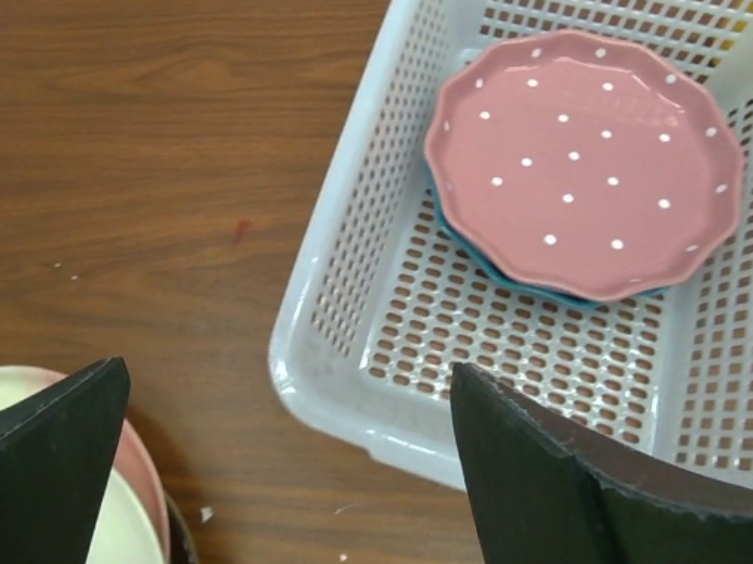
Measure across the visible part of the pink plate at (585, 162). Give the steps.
Real size ≈ 19.2 cm
Edges: (431, 125), (741, 204)
Apparent size = √((741 - 431)² + (204 - 125)²) = 320 px
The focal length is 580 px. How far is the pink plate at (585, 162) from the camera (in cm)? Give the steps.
Distance = focal length · real size / apparent size = 580 · 19.2 / 320 = 34.8 cm
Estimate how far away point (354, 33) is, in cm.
46.1
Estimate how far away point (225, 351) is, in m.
0.388
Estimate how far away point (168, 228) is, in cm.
41.9
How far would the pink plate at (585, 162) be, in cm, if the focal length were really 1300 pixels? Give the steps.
Distance = focal length · real size / apparent size = 1300 · 19.2 / 320 = 78.0 cm
